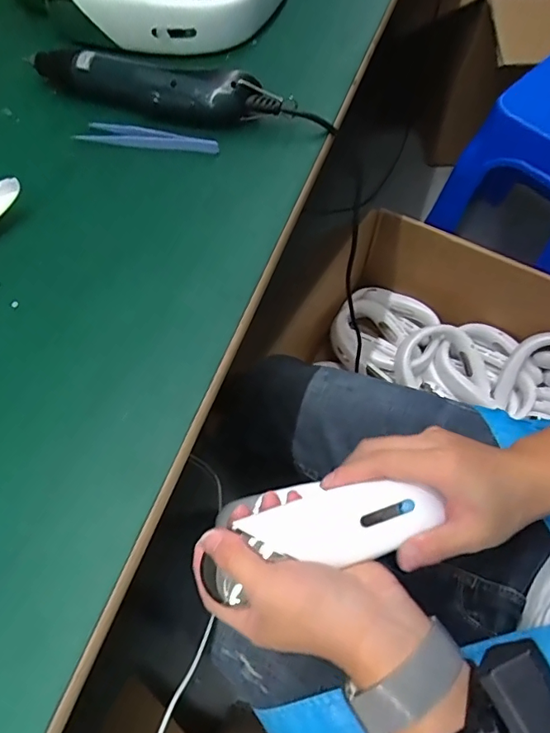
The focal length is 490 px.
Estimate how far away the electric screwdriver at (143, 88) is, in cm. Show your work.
Edge pixels: (38, 73), (281, 107)
True size parallel to the image plane ~ 21.3 cm
Size in pixels = sqrt((281 - 38)**2 + (107 - 73)**2) = 245 px
Depth = focal length * true size / size in pixels = 490 * 21.3 / 245 = 42.6 cm
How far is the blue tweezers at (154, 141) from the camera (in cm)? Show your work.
Edge pixels: (74, 135), (219, 150)
True size parallel to the image plane ~ 12.4 cm
Size in pixels = sqrt((219 - 74)**2 + (150 - 135)**2) = 146 px
Depth = focal length * true size / size in pixels = 490 * 12.4 / 146 = 41.6 cm
